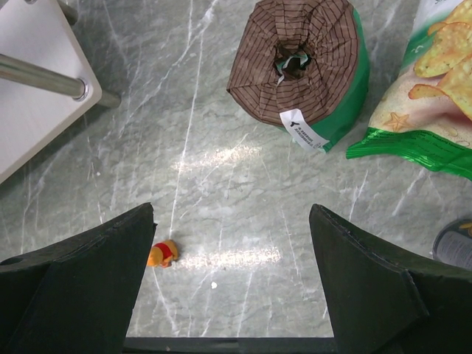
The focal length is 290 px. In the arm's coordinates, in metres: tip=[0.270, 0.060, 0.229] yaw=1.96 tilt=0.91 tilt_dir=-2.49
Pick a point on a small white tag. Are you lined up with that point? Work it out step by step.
Small white tag: pixel (293, 122)
Going straight down, the gripper lands at: (296, 188)
Error right in the image ≈ 0.014 m
Error up in the image ≈ 0.063 m
Image right, in the arm's axes = (cos(yaw), sin(yaw)) = (cos(1.96), sin(1.96)) = (-0.379, 0.925)
Image up, in the arm's axes = (-sin(yaw), cos(yaw)) = (-0.925, -0.379)
Move = error right × image right + error up × image up = 0.014 × (-0.379, 0.925) + 0.063 × (-0.925, -0.379) = (-0.064, -0.011) m
Goal = tip + move = (0.270, 0.060) + (-0.064, -0.011) = (0.206, 0.049) m
Length of the move = √((-0.064)² + (-0.011)²) = 0.065 m
Lined up (within 0.02 m)? 0.065 ≥ 0.02, so no
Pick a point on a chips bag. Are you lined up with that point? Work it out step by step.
Chips bag: pixel (420, 123)
Going straight down, the gripper lands at: (296, 188)
Error right in the image ≈ 0.118 m
Error up in the image ≈ 0.063 m
Image right, in the arm's axes = (cos(yaw), sin(yaw)) = (cos(1.96), sin(1.96)) = (-0.379, 0.925)
Image up, in the arm's axes = (-sin(yaw), cos(yaw)) = (-0.925, -0.379)
Move = error right × image right + error up × image up = 0.118 × (-0.379, 0.925) + 0.063 × (-0.925, -0.379) = (-0.103, 0.085) m
Goal = tip + move = (0.270, 0.060) + (-0.103, 0.085) = (0.167, 0.145) m
Length of the move = √((-0.103)² + 0.085²) = 0.134 m
Lined up (within 0.02 m)? 0.134 ≥ 0.02, so no
